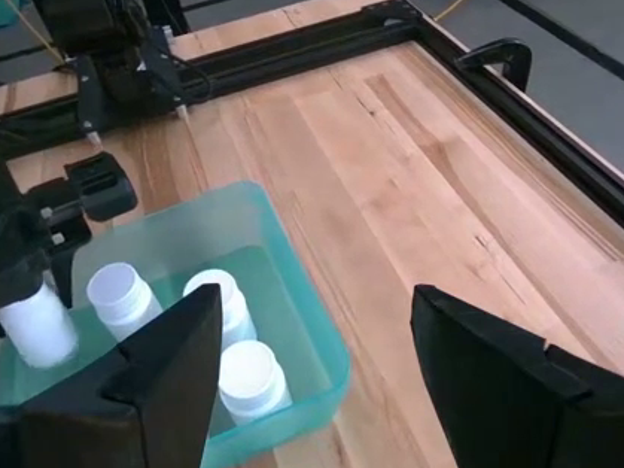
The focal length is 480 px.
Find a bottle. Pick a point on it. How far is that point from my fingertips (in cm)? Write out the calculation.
Where the fingertips would meet: at (325, 300), depth ≈ 10.9 cm
Bottle: at (122, 298), depth ≈ 32.4 cm
Forward = object depth − fingertip depth = 32.4 − 10.9 = 21.5 cm
Right of the fingertips ≈ -11.5 cm
Down from the fingertips ≈ 3.6 cm
Total distance = √(forward² + right² + down²) = √(21.5² + (-11.5)² + 3.6²) = 24.6 cm
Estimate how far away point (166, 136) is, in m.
0.547
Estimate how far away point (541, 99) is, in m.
1.798
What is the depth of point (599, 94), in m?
1.775
